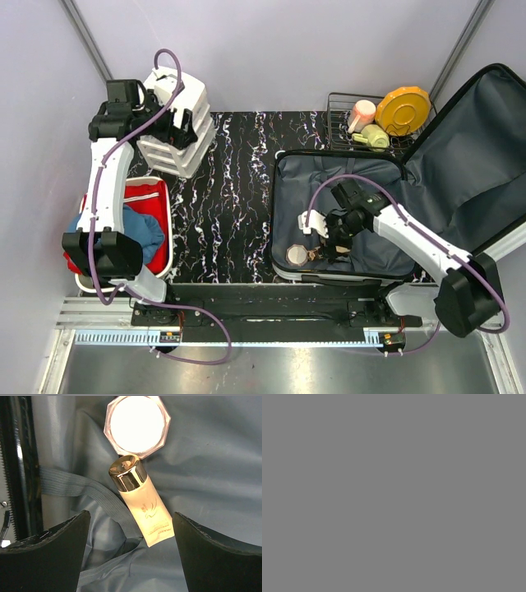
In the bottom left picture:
Prompt: How far should the hand move laterally to line up with the octagonal jar seen at (137, 424)?
Response: right: 0.7 centimetres

Prompt: How far is the elastic strap seen at (78, 488) beyond where the jaws currently end, along the gripper axis?
Response: approximately 2.2 centimetres

Prompt: In this wrist-cam shot, is the elastic strap seen at (78, 488) on the left or the right side of the fingers?
Response: left

Prompt: In this image, how far are the gripper's fingertips from the gold cap seen at (132, 478)?
Response: approximately 3.5 centimetres

